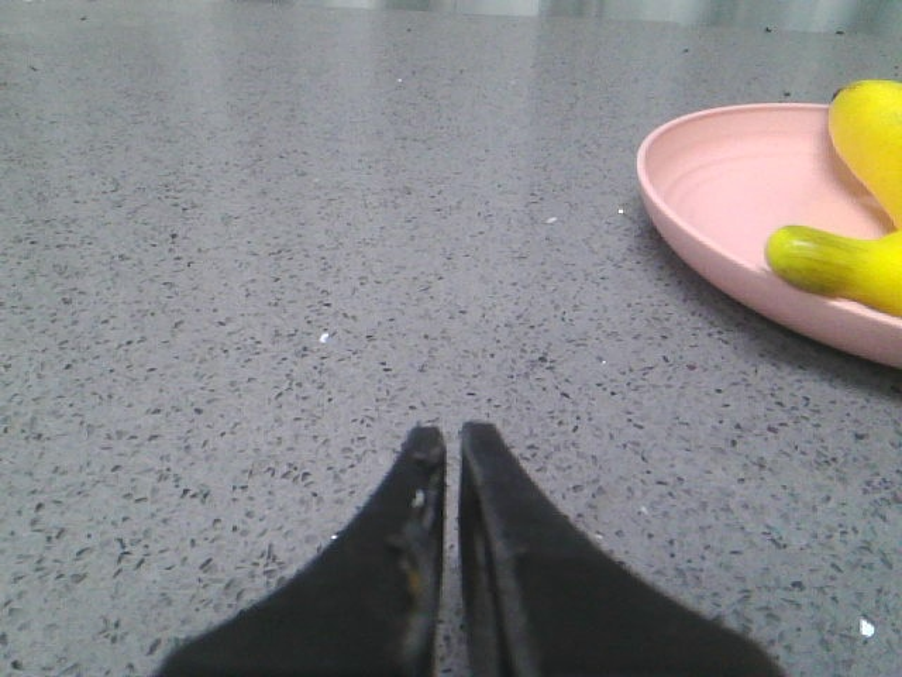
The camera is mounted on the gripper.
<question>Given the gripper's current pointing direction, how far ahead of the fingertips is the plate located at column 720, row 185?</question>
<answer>~21.3 centimetres</answer>
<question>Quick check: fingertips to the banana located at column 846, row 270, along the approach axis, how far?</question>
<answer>~8.7 centimetres</answer>
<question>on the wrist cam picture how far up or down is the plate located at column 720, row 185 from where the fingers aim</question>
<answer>Up by 1.5 centimetres</answer>
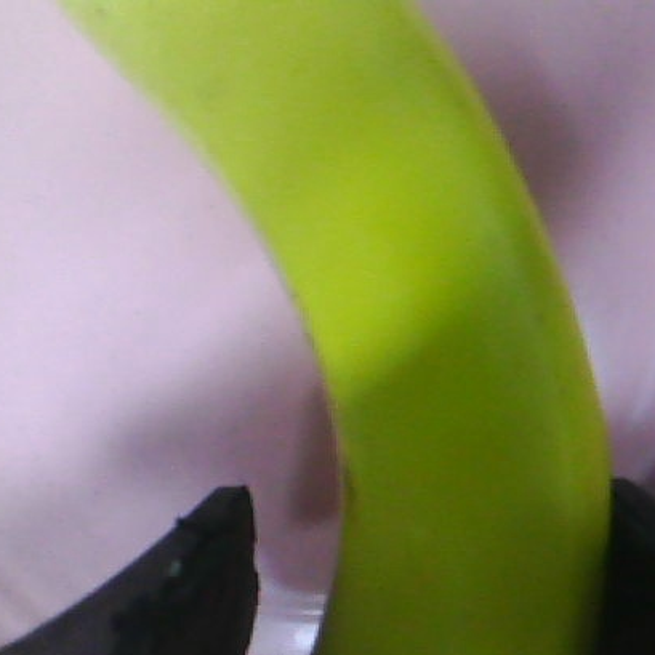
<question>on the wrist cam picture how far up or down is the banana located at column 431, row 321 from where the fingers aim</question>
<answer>Up by 4.3 centimetres</answer>
